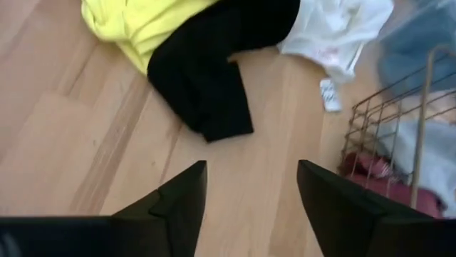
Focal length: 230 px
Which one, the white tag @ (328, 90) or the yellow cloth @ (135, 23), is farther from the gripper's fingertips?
the white tag

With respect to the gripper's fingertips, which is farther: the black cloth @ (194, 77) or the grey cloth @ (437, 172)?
the grey cloth

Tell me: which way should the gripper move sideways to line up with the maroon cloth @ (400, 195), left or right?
right

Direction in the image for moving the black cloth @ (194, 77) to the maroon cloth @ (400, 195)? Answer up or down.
down

